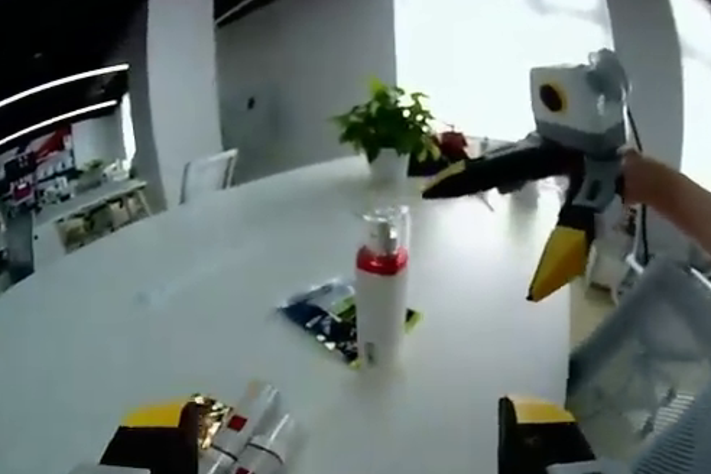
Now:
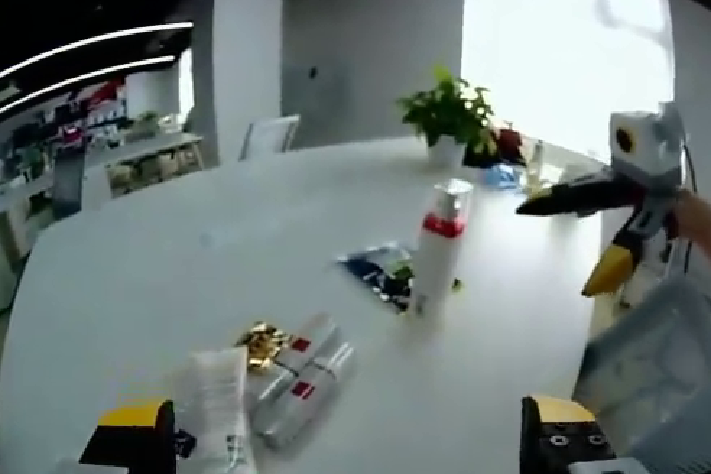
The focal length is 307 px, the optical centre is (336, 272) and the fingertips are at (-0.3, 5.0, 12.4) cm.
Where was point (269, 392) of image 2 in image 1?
out of view
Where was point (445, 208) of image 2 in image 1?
[381, 239]
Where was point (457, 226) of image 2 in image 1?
[398, 259]
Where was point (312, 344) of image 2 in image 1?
[249, 421]
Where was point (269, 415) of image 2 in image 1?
out of view
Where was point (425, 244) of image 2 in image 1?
[364, 286]
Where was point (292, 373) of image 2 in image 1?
[230, 458]
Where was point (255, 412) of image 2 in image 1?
out of view
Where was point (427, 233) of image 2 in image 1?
[363, 273]
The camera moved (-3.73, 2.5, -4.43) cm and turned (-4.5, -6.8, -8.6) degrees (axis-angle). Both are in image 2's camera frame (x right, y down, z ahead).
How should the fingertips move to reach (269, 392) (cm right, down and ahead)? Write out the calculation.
Match in image 1: out of view, so can't triangulate
Estimated depth: about 24.3 cm
Right of the camera: about -5.7 cm
Down from the camera: about 10.2 cm
From the fingertips = (right, down, depth) - fingertips = (-5.7, 10.2, 24.3) - (-0.3, 5.0, 12.4) = (-5.4, 5.2, 11.9) cm
Would closing now pinch that exact spot? no
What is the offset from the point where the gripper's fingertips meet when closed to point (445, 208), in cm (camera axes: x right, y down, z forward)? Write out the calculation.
Match in image 1: (381, 239)
Lens distortion: too large to triangulate
Estimated depth: about 27.5 cm
Right of the camera: about 10.4 cm
Down from the camera: about -6.0 cm
From the fingertips = (right, down, depth) - fingertips = (10.4, -6.0, 27.5) - (-0.3, 5.0, 12.4) = (10.7, -11.0, 15.1) cm
Would closing now pinch that exact spot? no
